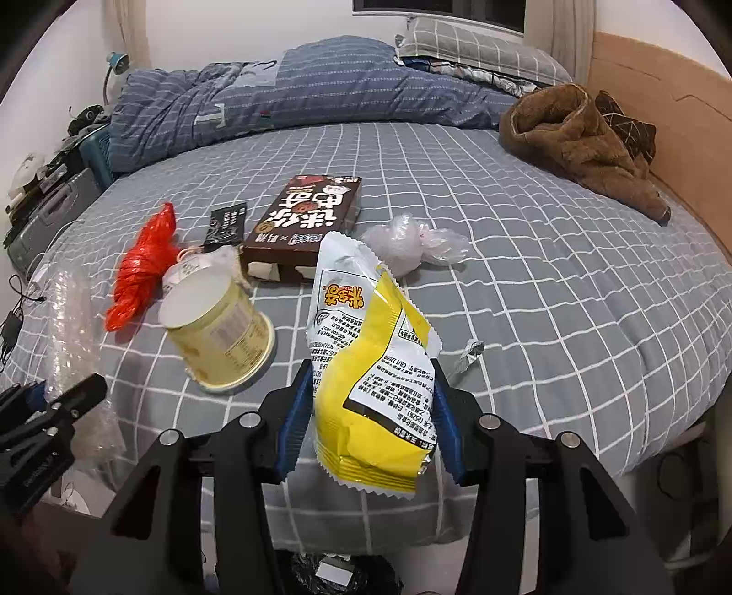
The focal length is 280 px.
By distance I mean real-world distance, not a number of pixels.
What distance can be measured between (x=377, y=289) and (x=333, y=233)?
0.128ft

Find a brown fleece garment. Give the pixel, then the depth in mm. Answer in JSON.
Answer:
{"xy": [576, 142], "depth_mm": 424}

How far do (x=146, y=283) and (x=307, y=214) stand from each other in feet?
0.66

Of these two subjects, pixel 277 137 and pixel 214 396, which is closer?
pixel 214 396

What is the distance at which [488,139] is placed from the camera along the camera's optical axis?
65.1 centimetres

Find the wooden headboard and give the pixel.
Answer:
(676, 114)

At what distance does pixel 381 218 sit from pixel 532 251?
193mm

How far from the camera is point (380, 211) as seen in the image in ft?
1.17

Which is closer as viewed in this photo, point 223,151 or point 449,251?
point 449,251

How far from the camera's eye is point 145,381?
18.8 cm

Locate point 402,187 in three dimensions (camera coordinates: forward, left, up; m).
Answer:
(0.407, -0.046, 0.169)

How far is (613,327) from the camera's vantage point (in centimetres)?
21.7

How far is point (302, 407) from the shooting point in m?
0.09

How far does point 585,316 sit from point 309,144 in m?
0.68

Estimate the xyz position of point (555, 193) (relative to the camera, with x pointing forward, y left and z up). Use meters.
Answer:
(0.408, -0.332, 0.191)

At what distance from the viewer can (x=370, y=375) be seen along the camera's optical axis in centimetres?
9.8

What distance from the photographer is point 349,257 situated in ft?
0.41

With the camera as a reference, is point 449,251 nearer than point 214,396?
No

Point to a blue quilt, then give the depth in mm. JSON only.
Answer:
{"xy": [298, 87], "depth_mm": 641}

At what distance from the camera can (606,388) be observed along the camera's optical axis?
6.91 inches
